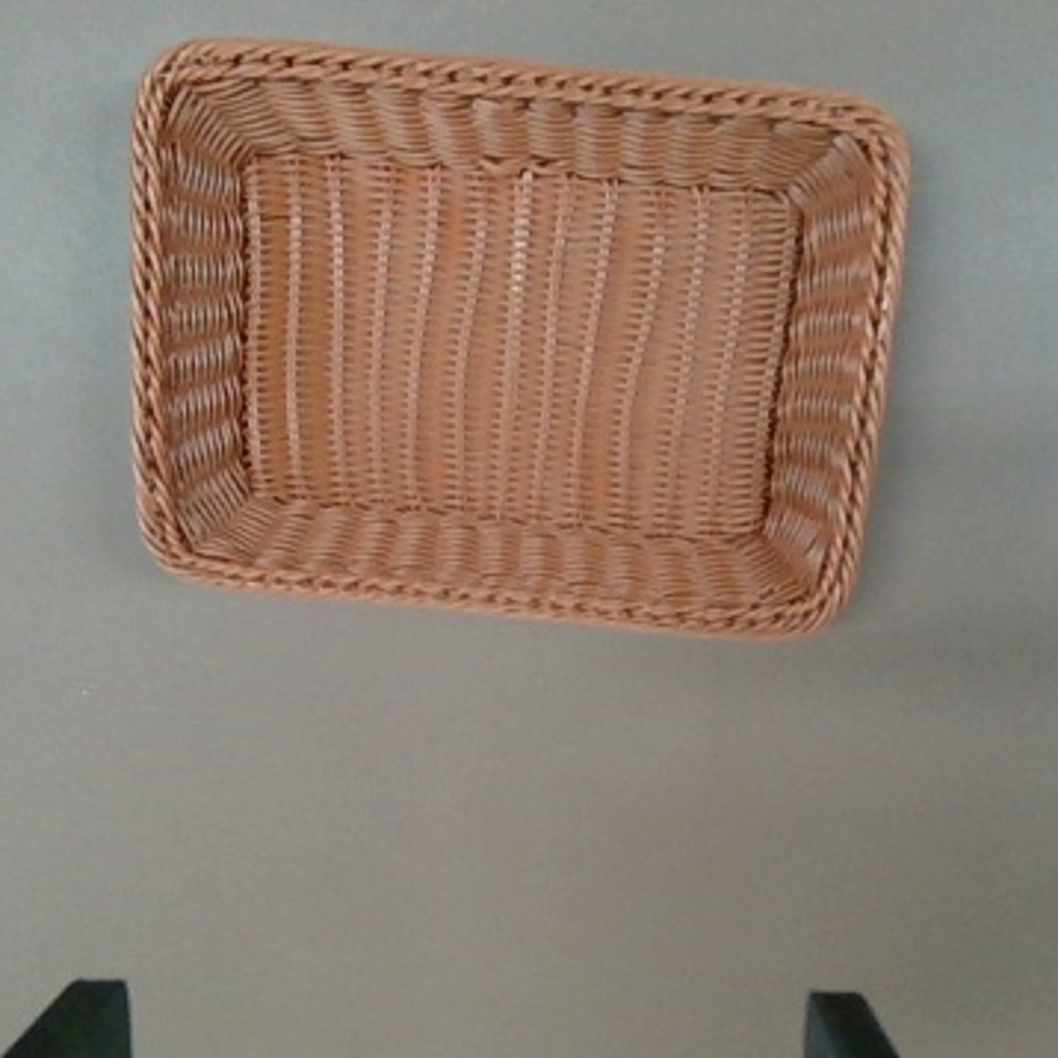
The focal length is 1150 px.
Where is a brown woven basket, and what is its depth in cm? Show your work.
Position in the image: (503, 335)
Edges: (136, 303), (881, 372)
Size in pixels = √((881 − 136)² + (372 − 303)²) = 748 px
Real size ≈ 34.3 cm
Depth = focal length × real size ÷ size in pixels = 1150 × 34.3 ÷ 748 = 52.7 cm
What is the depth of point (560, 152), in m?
0.542
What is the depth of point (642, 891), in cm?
65.2
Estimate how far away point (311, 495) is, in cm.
60.5
